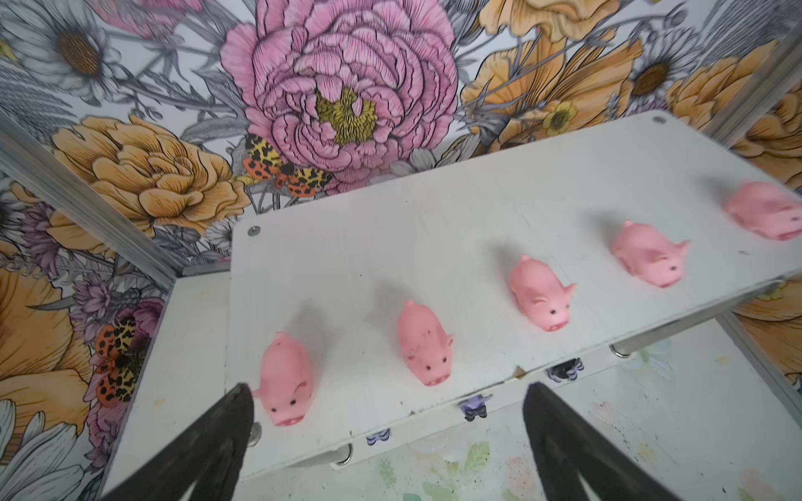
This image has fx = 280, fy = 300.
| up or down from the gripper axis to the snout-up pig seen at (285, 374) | down |
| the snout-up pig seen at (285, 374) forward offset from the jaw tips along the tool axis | 2 inches |
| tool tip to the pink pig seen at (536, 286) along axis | 4 inches |
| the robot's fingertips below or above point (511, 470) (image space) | above |
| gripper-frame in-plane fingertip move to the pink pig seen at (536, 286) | 4 inches right, 1 inch down |
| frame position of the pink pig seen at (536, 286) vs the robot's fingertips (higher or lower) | higher |
